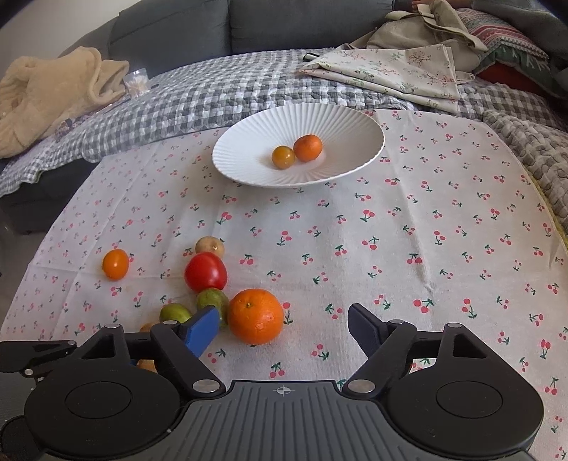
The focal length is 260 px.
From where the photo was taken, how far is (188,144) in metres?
0.428

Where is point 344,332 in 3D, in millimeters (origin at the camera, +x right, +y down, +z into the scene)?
(45, 66, 188)

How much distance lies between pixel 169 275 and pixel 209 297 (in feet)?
0.249

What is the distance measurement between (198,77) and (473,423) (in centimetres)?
73.2

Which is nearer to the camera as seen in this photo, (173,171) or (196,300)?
(196,300)

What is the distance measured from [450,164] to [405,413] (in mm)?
342

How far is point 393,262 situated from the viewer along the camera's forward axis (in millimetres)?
220

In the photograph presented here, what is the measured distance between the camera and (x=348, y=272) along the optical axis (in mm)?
220

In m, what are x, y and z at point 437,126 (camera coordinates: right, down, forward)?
(0.239, -0.186, 0.333)

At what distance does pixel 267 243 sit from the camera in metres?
0.257

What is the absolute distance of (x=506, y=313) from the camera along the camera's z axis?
6.35 inches

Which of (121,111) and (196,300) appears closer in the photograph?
(196,300)

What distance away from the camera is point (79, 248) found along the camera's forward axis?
1.006 feet

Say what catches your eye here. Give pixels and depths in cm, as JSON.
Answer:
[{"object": "orange", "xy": [256, 316], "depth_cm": 17.6}]

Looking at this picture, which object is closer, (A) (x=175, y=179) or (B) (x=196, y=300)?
(B) (x=196, y=300)

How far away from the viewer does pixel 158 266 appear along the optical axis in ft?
0.851

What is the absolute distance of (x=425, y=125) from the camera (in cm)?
33.9

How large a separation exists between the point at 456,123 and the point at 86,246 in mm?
596
